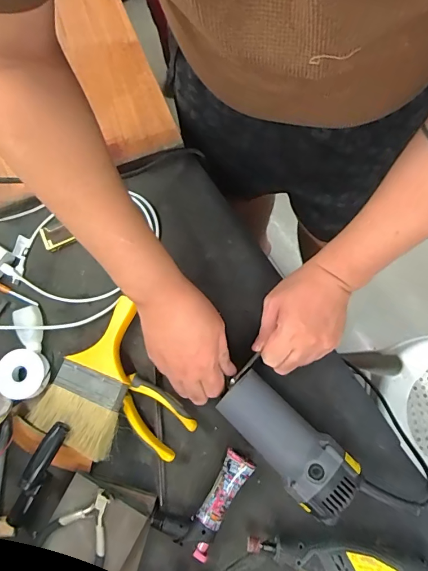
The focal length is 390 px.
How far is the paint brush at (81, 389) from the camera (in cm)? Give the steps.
Opposite edges: (127, 297), (46, 432)
Physical size across the line of sight: about 19.7 cm
Size in pixels = sqrt((127 - 46)^2 + (432 - 297)^2) = 157 px
Distance = focal length * physical size / size in pixels = 390 * 19.7 / 157 = 48.9 cm
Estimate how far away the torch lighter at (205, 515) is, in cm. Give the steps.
Opposite edges: (230, 448), (178, 544)
Physical size across the line of sight: about 12.8 cm
Size in pixels = sqrt((230 - 178)^2 + (544 - 448)^2) = 109 px
Distance = focal length * physical size / size in pixels = 390 * 12.8 / 109 = 45.8 cm
